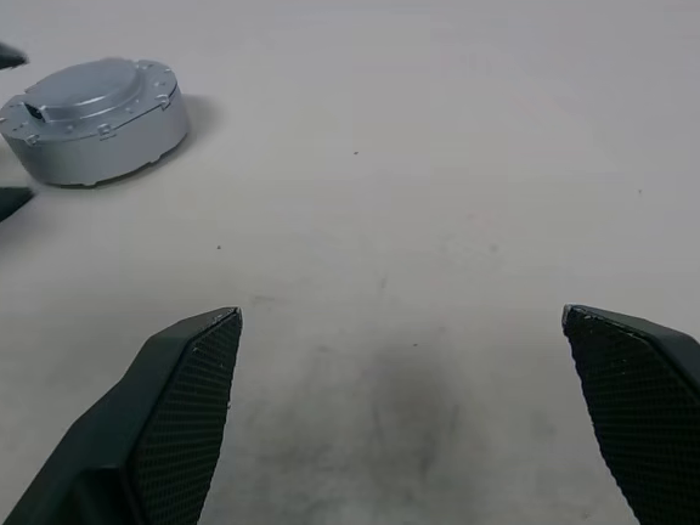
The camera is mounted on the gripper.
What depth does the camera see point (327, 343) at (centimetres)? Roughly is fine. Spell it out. sixteen centimetres
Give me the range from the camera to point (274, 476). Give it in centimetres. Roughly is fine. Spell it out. thirteen centimetres
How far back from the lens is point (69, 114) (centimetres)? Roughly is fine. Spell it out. twenty-two centimetres
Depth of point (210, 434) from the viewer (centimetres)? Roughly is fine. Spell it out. eight centimetres
